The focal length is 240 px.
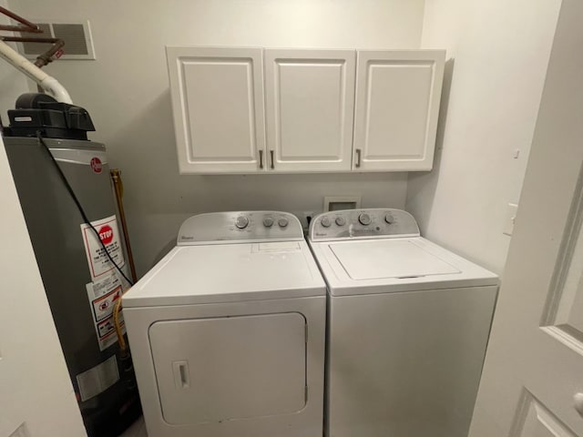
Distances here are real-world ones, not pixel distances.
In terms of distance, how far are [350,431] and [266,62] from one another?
1854 millimetres

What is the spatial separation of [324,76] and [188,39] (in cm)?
90

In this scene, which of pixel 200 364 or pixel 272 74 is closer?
pixel 200 364

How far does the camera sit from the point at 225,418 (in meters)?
1.06

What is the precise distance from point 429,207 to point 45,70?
8.22ft

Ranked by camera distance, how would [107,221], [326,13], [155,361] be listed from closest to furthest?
[155,361] < [107,221] < [326,13]

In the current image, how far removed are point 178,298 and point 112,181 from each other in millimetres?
1079

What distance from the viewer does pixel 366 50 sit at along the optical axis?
49.0 inches

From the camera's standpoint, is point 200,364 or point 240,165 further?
point 240,165

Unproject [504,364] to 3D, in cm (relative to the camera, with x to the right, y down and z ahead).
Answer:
(58, 40, 66)

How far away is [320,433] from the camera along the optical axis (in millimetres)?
1140

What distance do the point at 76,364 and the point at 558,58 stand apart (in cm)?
201

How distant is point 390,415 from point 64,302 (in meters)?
1.60

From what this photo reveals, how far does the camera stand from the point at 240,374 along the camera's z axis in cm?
101

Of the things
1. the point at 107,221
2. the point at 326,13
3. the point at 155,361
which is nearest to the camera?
the point at 155,361

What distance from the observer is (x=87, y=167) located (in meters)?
1.13

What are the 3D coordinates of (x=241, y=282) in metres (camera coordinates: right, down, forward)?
(-0.21, 0.27, 1.00)

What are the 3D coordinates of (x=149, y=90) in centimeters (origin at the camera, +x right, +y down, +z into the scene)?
(-89, -81, 151)

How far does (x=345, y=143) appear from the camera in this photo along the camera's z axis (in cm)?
138

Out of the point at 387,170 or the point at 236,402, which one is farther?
the point at 387,170

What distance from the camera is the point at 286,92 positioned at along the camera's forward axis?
1.27m

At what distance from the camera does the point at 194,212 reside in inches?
67.2

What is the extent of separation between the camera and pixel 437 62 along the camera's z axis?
1287mm
